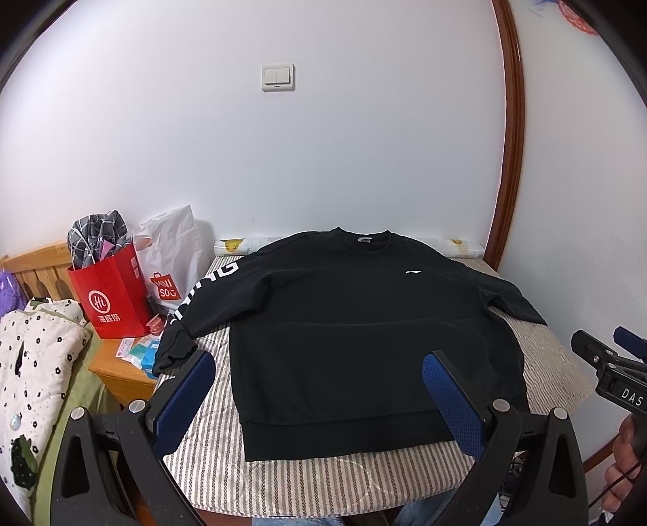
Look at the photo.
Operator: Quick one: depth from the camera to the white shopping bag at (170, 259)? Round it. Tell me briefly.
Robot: Close to 60 centimeters.
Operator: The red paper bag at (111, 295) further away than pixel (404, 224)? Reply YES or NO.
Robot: NO
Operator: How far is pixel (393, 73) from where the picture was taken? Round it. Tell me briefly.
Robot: I'd say 50 centimeters.
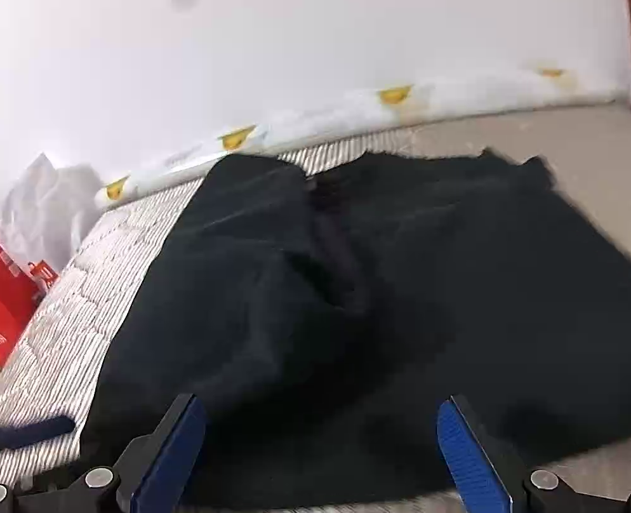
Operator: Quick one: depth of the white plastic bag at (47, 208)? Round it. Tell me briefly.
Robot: Close to 61 centimeters.
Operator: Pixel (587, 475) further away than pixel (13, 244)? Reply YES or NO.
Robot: NO
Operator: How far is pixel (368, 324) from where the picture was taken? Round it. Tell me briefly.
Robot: I'd say 23 centimeters.
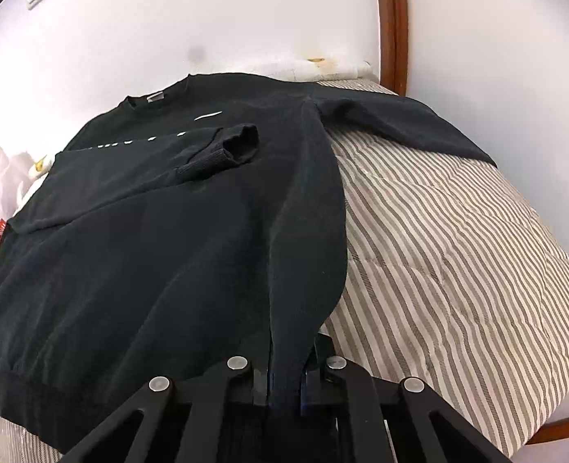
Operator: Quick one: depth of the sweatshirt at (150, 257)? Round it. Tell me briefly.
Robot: Close to 17 centimeters.
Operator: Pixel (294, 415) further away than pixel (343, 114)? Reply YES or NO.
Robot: NO
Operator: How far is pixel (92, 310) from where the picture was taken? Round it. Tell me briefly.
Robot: I'd say 14 centimeters.
